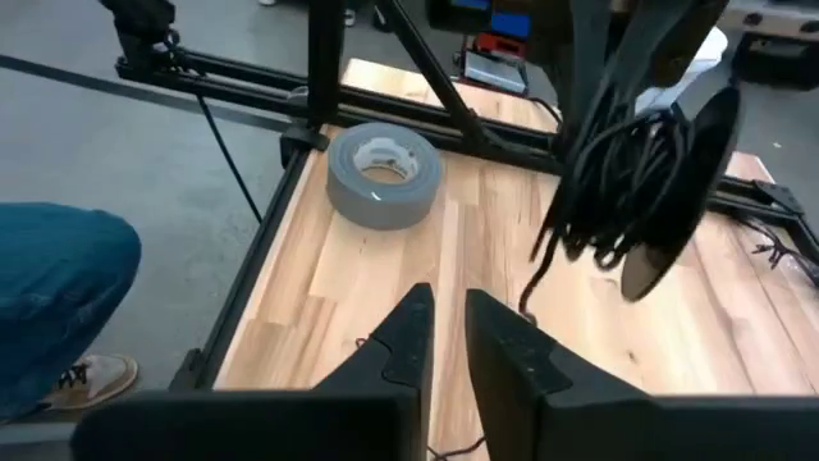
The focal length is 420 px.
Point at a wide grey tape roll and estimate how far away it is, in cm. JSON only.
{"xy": [381, 205], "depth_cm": 45.1}
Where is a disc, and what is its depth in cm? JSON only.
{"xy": [653, 256], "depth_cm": 10.9}
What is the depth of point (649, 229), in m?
0.107
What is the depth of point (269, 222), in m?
0.464
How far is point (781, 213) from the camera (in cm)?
62.2
